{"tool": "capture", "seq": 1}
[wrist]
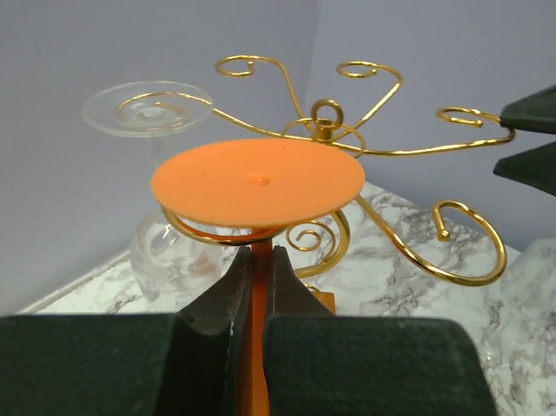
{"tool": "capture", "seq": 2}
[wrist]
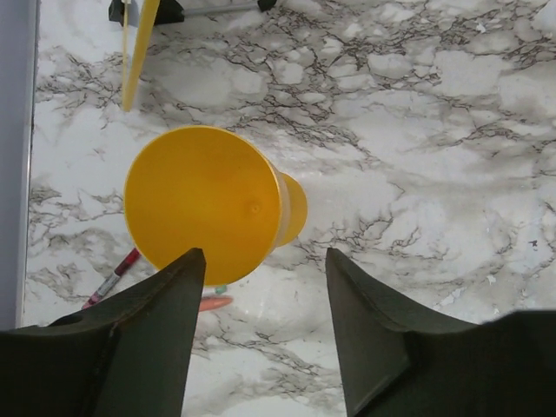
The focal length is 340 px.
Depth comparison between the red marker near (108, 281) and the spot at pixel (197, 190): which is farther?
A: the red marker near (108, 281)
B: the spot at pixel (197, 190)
A: the red marker near (108, 281)
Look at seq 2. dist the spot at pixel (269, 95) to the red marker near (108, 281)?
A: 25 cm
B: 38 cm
A: 25 cm
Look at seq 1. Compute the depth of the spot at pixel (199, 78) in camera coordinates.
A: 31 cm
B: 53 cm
B: 53 cm
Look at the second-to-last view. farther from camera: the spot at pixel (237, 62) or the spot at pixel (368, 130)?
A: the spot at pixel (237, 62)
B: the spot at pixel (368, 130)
B: the spot at pixel (368, 130)
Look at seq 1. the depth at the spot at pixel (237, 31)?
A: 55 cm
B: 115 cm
A: 55 cm
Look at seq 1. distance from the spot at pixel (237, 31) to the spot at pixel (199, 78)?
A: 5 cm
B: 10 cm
B: 10 cm
